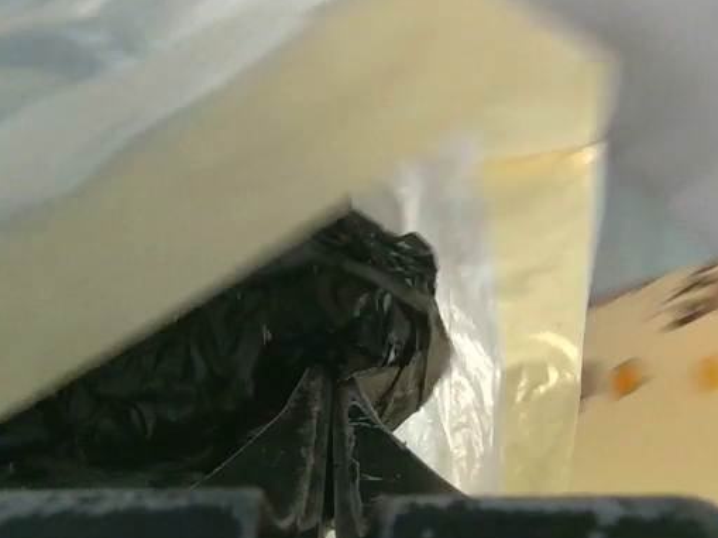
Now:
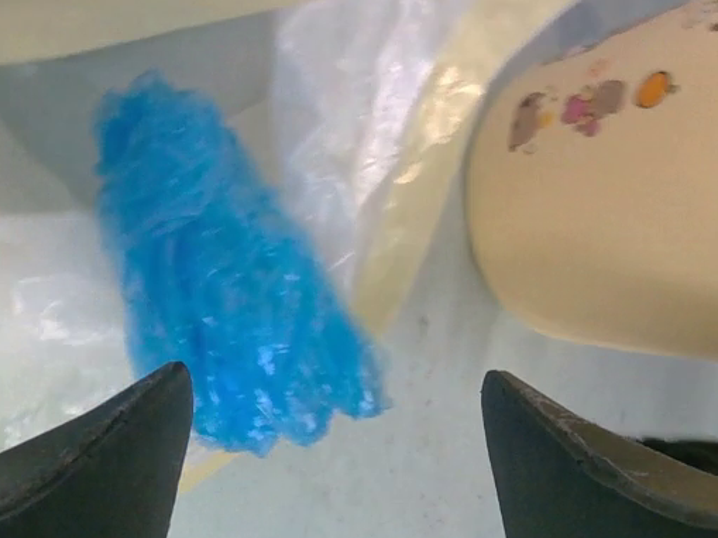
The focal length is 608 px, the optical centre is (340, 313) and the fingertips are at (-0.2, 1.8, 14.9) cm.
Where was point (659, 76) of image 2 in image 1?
[628, 367]
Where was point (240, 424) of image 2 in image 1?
out of view
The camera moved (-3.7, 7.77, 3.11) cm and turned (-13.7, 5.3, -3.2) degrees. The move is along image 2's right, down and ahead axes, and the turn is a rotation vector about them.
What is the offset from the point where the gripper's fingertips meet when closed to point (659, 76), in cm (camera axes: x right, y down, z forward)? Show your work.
In image 1: (628, 367)
Lens distortion: small
With the camera's turn undone = (628, 367) rotated by (13.7, -5.3, 3.2) degrees = (563, 236)
Shift in y = 236 - 76 = 160 px
Pixels from centre = 236 - 313 = -77 px
Depth = (focal length × move down - pixels from centre × move ahead) / shift = (608 × 7.77 - (-77) × 3.11) / 160 = (4724.16 - (-239.47)) / 160 = 4963.63 / 160 = 31.0 cm
Right of the camera ≈ 16.5 cm
Down from the camera ≈ -12.2 cm
From the fingertips = (right, down, depth) - fingertips = (16.5, -12.2, 31.0) - (-0.2, 1.8, 14.9) = (16.7, -14.0, 16.1) cm
Would closing now pinch that exact spot? no
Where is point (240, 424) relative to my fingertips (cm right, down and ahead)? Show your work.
In image 1: out of view, so can't triangulate
Depth ≈ 19.2 cm
Right of the camera = (x - centre x) × depth / focal length = (240 - 340) × 19.2 / 608 = -3.2 cm
Down from the camera = (y - centre y) × depth / focal length = (424 - 313) × 19.2 / 608 = 3.5 cm
From the fingertips = (right, down, depth) - fingertips = (-3.2, 3.5, 19.2) - (-0.2, 1.8, 14.9) = (-3.0, 1.7, 4.3) cm
Would closing now pinch that exact spot? no
